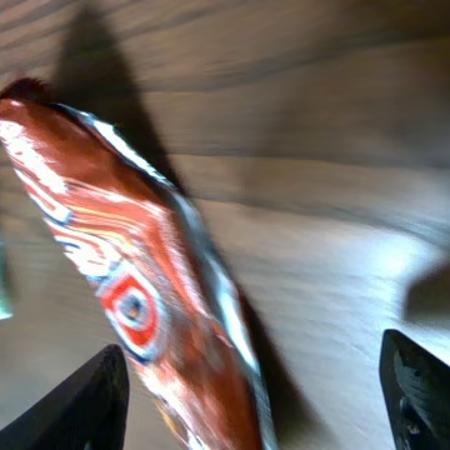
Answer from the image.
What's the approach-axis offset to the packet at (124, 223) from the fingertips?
Approx. 1.7 in
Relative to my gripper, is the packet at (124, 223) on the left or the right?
Left
